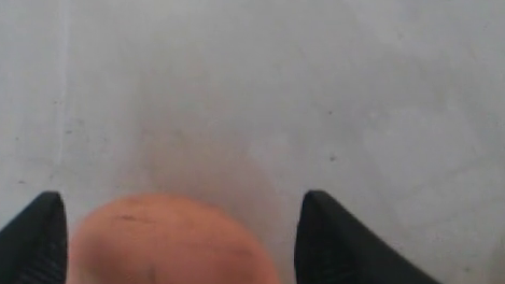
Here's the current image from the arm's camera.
How far apart are the jaw tips and the egg located at column 170, row 278 (centimetres)? 1.3 centimeters
